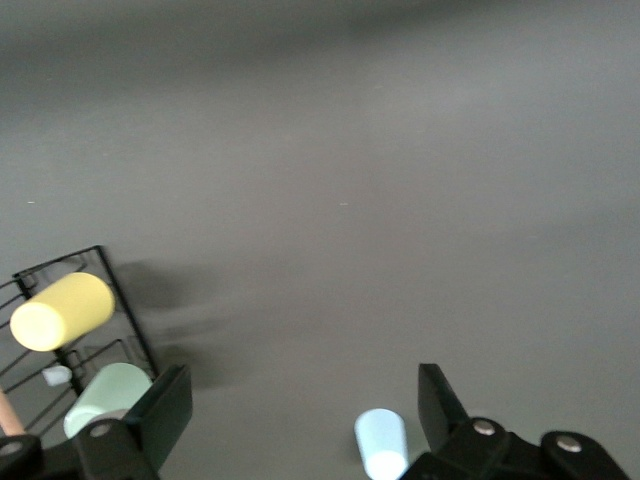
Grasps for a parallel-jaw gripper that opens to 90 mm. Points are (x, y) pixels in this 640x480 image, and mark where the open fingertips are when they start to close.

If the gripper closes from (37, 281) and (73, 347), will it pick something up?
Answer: Yes

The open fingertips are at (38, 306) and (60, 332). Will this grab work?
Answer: No

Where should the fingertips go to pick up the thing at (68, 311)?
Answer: [[34, 286], [85, 343]]

